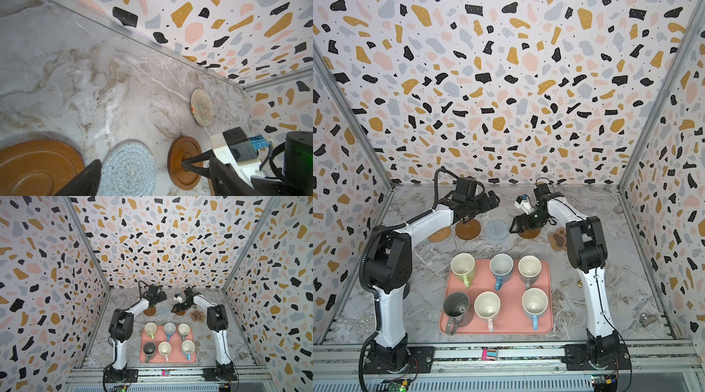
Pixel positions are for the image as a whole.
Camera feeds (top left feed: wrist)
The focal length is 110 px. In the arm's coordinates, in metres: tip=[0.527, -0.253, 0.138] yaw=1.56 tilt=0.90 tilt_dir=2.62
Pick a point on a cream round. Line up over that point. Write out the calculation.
Cream round: pixel (202, 108)
Spot straight below the gripper: (118, 152)
Offset right in the picture ≈ 0.243 m
Offset up in the picture ≈ 0.104 m
Picture right, in the arm's axes = (cos(yaw), sin(yaw)) = (cos(1.56), sin(1.56)) = (0.011, 1.000)
Picture up, in the arm's axes = (-sin(yaw), cos(yaw)) = (-1.000, 0.011)
Move = offset right * picture right + offset up * picture up = 0.243 * (0.011, 1.000) + 0.104 * (-1.000, 0.011) = (-0.101, 0.244) m
Goal = tip + move = (0.527, -0.253) + (-0.101, 0.244) = (0.426, -0.009) m
Length of the move = sqrt((-0.101)^2 + 0.244^2) = 0.264 m
Lined up to begin with (within 0.02 m)? 0.264 >= 0.02, so no
